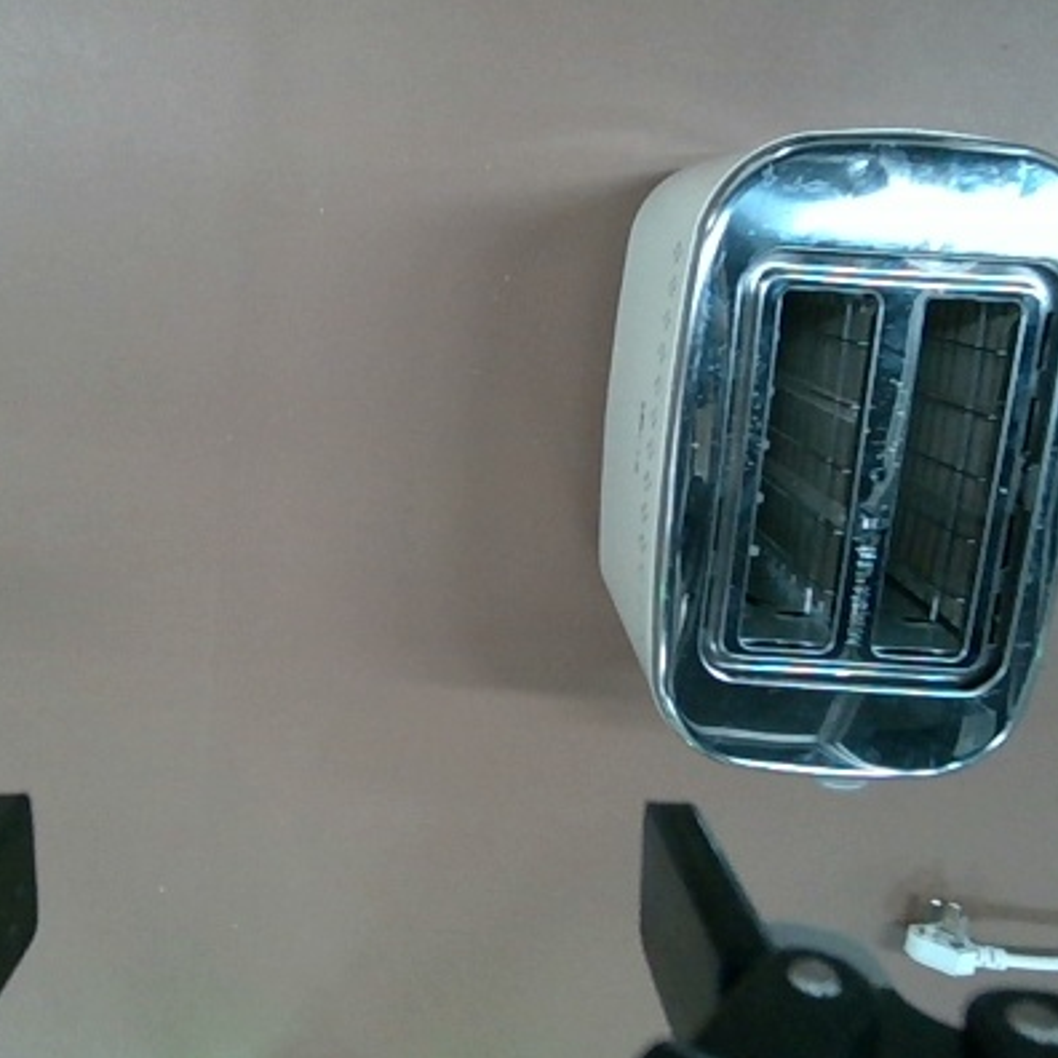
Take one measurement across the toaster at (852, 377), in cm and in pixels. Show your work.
Actual size ≈ 24.4 cm
Endpoints: (806, 771), (881, 131)
Size in the image = √((881 - 806)² + (771 - 131)²) = 644 px
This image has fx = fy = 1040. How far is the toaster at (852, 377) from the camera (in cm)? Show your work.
Depth = focal length · actual size / size in the image = 1040 · 24.4 / 644 = 39.4 cm
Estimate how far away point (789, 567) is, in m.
0.437
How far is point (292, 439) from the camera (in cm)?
57.5
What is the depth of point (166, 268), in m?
0.559
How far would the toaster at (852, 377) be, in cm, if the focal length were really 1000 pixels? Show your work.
Depth = focal length · actual size / size in the image = 1000 · 24.4 / 644 = 37.9 cm
